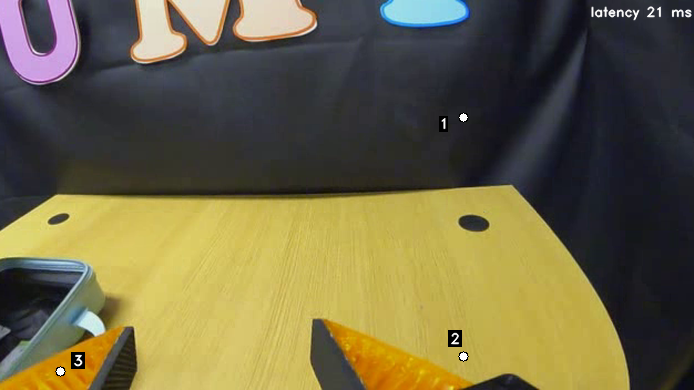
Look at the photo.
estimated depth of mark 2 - 14.2 inches
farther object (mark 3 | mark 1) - mark 1
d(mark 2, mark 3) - 15.6 inches
